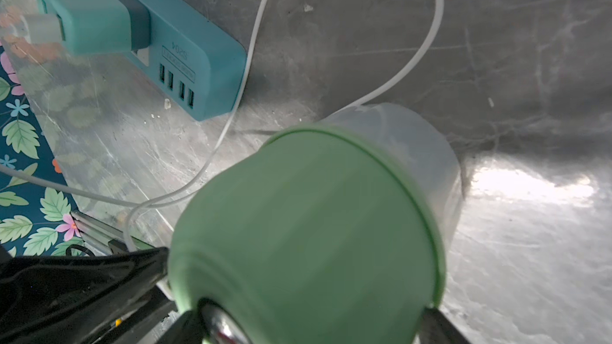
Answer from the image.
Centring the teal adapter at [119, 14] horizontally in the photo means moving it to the right.
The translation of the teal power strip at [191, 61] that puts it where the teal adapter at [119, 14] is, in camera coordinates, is 43 millimeters left, 26 millimeters up and 1 millimeter back.
